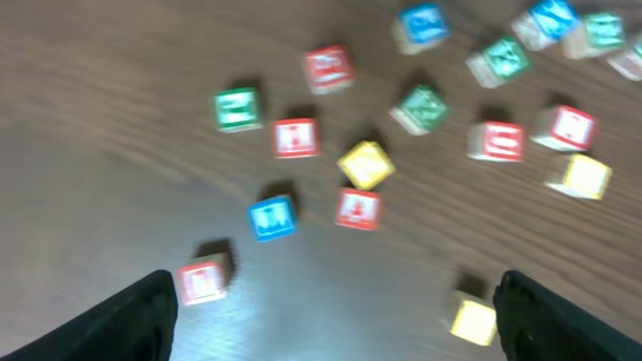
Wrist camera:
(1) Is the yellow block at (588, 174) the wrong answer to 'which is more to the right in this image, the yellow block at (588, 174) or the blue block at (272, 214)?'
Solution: no
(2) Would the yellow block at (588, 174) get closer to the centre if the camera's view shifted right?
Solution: yes
